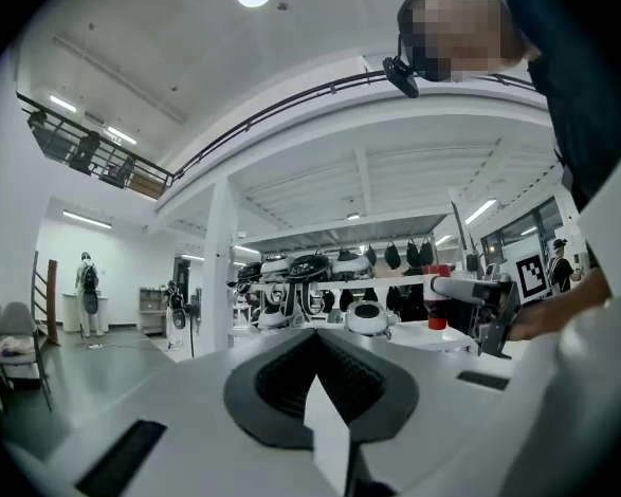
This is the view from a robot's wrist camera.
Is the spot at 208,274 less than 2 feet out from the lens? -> no
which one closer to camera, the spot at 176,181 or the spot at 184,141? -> the spot at 176,181
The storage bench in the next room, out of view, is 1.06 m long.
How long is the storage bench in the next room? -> 1.06 m
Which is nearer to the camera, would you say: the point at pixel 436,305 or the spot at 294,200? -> the point at pixel 436,305
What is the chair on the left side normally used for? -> Sitting on
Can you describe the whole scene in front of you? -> I'm looking across a large, mostly white indoor space with an upper level edged by a dark railing. A white surface with a dark, pointed gripper is close to me, and behind it are racks holding black and white equipment. A person leans in from the right, near a grey device with red parts and a black-and-white square marker.
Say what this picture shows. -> It shows a wide-angle view of a bright, workshop-like room with racks of equipment, a railed upper level and a person leaning in at the right.
